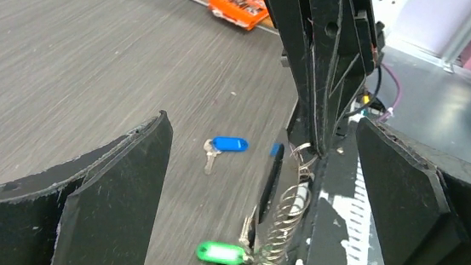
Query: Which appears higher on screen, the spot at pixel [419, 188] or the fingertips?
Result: the fingertips
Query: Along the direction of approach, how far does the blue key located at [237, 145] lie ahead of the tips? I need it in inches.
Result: approximately 5.5in
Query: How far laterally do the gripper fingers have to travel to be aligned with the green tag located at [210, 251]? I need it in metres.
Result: left: 0.058m
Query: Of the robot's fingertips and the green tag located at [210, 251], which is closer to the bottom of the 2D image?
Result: the green tag located at [210, 251]
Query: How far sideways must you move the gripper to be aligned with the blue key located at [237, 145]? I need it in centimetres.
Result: left: 4.3cm
